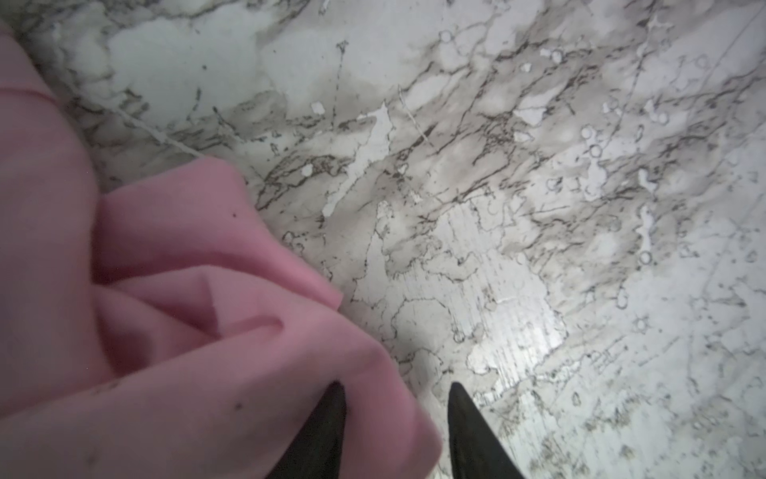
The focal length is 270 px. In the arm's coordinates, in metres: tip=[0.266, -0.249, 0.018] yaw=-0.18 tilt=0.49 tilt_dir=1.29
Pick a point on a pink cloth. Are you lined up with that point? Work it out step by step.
Pink cloth: pixel (168, 365)
Where the gripper would land: (391, 400)
Gap right in the picture ≈ -0.062 m
Gap up in the picture ≈ 0.020 m
Picture right, in the arm's axes = (cos(yaw), sin(yaw)) = (cos(-0.18), sin(-0.18)) = (0.984, -0.179)
Picture up, in the arm's axes = (-sin(yaw), cos(yaw)) = (0.179, 0.984)
Move = gap right · picture right + gap up · picture up = -0.062 · (0.984, -0.179) + 0.020 · (0.179, 0.984) = (-0.057, 0.031) m
Target = tip + move = (0.266, -0.249) + (-0.057, 0.031) = (0.209, -0.218) m
Distance to move = √((-0.057)² + 0.031²) = 0.065 m
Lined up (within 0.02 m)? 0.065 ≥ 0.02, so no
